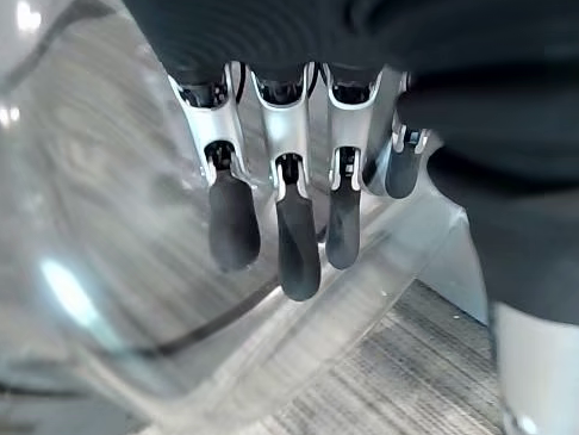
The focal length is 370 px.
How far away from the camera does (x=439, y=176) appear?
0.238ft

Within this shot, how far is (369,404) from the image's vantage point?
0.49 m

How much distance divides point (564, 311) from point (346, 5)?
2.73 inches

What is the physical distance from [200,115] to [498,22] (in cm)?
10.6

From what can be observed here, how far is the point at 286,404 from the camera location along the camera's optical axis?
1.682ft

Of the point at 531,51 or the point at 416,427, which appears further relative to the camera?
the point at 416,427

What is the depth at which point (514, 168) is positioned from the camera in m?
0.06

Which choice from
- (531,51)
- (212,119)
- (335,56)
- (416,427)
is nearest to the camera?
(531,51)

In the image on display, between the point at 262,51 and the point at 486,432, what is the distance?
550 mm

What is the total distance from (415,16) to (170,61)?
0.07 m

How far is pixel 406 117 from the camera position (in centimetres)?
7.0

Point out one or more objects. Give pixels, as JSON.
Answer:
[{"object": "open door", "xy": [91, 277]}]

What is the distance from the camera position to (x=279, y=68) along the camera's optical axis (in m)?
0.09

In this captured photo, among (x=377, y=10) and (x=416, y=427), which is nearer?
(x=377, y=10)

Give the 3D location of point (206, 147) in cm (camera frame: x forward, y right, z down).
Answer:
(14.8, -3.1, -2.7)

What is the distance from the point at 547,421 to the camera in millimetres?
91

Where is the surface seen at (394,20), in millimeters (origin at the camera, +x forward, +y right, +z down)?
(59, 17, -31)

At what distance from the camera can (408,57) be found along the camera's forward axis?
0.06 meters
